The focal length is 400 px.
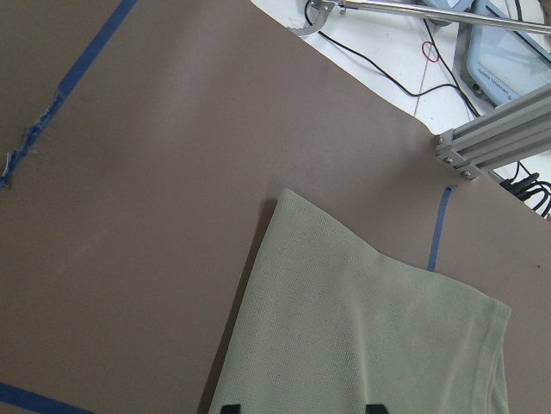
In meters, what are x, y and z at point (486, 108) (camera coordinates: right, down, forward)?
(0.400, -0.191, 0.758)

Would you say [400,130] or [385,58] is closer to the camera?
[400,130]

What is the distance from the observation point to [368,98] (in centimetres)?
46.7

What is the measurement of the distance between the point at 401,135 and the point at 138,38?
0.305m

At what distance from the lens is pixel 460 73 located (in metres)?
0.749

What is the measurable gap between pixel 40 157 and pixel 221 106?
0.517 feet

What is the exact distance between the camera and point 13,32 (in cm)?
30.6

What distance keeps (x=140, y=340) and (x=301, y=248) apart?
160 mm

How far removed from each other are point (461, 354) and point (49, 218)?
424 millimetres

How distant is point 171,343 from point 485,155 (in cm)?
39.7

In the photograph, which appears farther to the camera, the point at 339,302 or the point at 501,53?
the point at 501,53

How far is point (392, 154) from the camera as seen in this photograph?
0.463 metres

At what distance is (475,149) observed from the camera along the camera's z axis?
18.25 inches

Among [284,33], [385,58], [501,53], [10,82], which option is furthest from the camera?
[501,53]

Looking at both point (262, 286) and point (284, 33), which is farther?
point (284, 33)

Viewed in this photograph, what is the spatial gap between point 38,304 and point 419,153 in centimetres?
41.8

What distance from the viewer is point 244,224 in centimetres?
35.7

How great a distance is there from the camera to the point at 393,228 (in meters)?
0.437

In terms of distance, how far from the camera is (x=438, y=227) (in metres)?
0.469

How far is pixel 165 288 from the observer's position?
0.312m

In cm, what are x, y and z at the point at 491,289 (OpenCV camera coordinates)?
(26.2, 9.7, 48.7)

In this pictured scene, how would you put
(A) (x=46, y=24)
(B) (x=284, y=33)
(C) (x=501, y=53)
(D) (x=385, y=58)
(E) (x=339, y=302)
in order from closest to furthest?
(A) (x=46, y=24), (E) (x=339, y=302), (B) (x=284, y=33), (D) (x=385, y=58), (C) (x=501, y=53)

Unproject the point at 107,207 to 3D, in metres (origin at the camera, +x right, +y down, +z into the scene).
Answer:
(-0.129, -0.001, 0.307)
